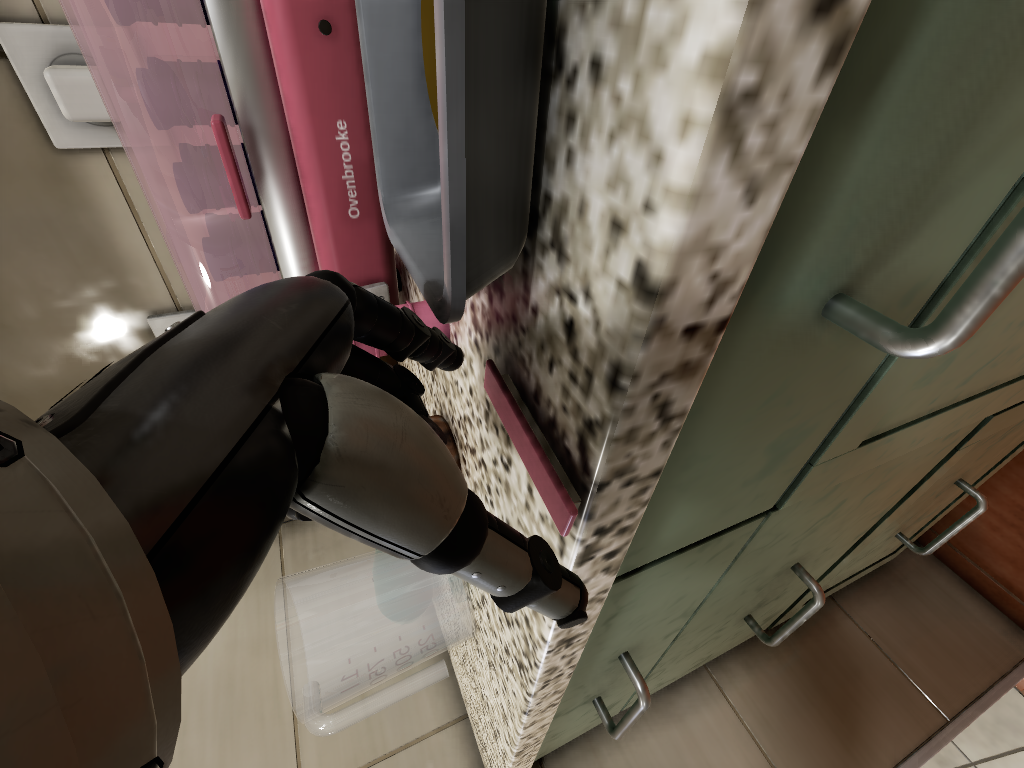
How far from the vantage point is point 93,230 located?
432 millimetres

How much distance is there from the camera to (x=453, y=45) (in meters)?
0.087

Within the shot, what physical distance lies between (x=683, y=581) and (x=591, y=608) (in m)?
0.148

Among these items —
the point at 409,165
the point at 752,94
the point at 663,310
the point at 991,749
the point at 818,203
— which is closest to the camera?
the point at 752,94

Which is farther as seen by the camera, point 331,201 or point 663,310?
point 331,201

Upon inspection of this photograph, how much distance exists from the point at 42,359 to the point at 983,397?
33.67 inches

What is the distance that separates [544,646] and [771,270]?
19.0 cm

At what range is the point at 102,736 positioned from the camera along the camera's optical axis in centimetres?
3.5

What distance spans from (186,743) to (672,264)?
0.776m

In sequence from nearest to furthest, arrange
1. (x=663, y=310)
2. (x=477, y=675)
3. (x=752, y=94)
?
(x=752, y=94) → (x=663, y=310) → (x=477, y=675)

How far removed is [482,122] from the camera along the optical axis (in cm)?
10.3

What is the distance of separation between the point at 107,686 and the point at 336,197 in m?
0.275

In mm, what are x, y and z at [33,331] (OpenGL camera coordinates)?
(-483, 53, -463)

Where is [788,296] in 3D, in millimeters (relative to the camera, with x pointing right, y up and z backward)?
(92, 29, -152)

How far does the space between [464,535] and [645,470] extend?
0.238ft

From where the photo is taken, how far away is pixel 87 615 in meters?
0.035

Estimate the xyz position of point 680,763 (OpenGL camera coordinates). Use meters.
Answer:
(0.210, -0.473, -0.570)

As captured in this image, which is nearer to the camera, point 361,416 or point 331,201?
point 361,416

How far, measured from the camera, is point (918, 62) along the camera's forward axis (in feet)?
0.365

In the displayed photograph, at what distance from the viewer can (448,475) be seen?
8.7cm

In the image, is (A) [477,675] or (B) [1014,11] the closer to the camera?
(B) [1014,11]

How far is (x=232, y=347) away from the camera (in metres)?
0.070

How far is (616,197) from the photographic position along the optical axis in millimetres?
97
